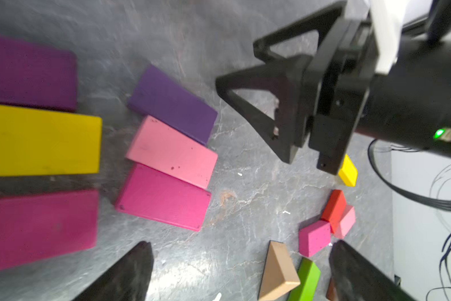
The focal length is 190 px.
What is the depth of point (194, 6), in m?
0.167
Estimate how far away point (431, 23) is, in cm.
9.5
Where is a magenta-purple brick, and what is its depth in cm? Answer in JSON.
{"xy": [22, 71], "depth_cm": 9.0}
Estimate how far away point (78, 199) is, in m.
0.101
